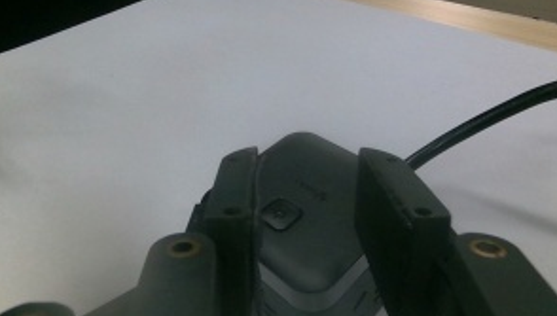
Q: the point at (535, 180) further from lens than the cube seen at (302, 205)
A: yes
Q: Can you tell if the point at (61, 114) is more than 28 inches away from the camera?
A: no
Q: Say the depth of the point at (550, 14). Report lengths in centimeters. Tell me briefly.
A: The range from the camera to the point at (550, 14) is 118.5 centimeters.
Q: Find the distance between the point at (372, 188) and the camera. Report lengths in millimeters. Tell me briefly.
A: Looking through the camera, the point at (372, 188) is about 91 millimeters away.
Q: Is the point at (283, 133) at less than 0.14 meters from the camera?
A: no
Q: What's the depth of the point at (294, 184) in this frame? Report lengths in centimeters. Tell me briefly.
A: The z-distance from the camera to the point at (294, 184) is 15.0 centimeters.
